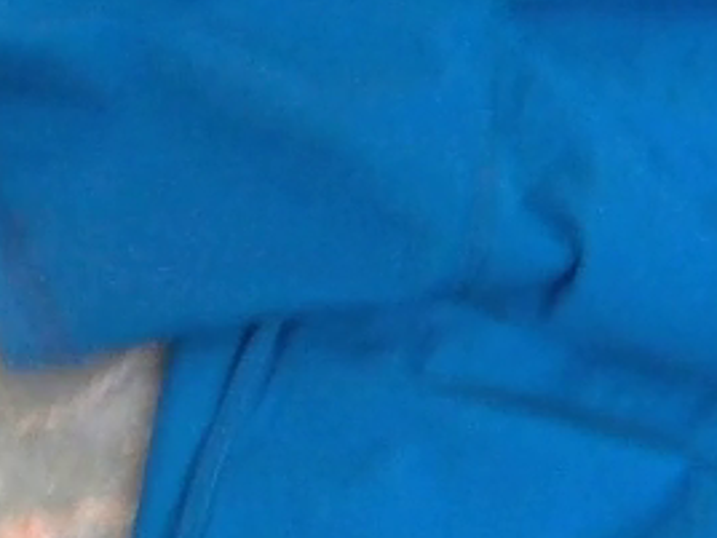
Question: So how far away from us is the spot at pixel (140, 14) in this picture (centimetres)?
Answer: 31.9

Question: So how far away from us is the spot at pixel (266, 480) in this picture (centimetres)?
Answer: 27.8

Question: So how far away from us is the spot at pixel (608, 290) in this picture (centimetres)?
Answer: 30.5

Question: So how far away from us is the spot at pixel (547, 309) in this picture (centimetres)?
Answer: 30.9

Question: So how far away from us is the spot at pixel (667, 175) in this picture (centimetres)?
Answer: 35.7

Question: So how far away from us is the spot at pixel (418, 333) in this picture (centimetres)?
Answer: 30.5

